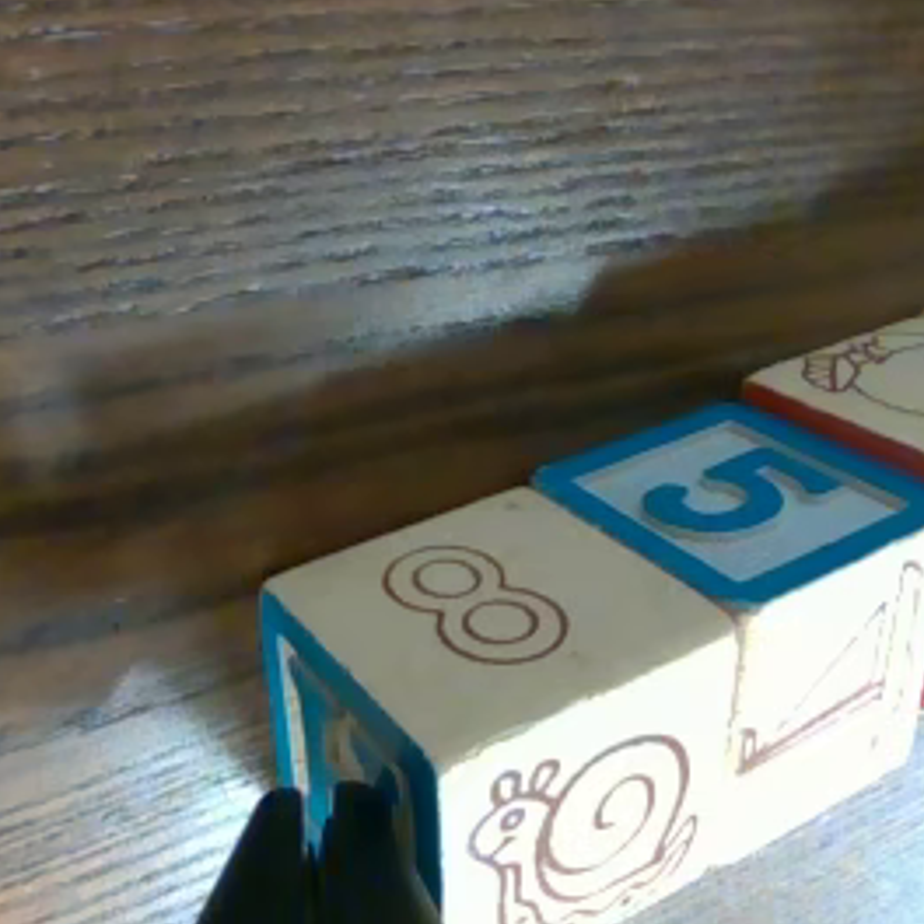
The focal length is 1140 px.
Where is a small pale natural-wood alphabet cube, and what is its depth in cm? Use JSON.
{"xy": [502, 666], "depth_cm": 9.2}
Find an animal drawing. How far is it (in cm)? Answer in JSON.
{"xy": [586, 838], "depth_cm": 9.3}
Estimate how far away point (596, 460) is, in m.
0.118
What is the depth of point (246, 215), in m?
0.093
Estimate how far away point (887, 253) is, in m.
0.134
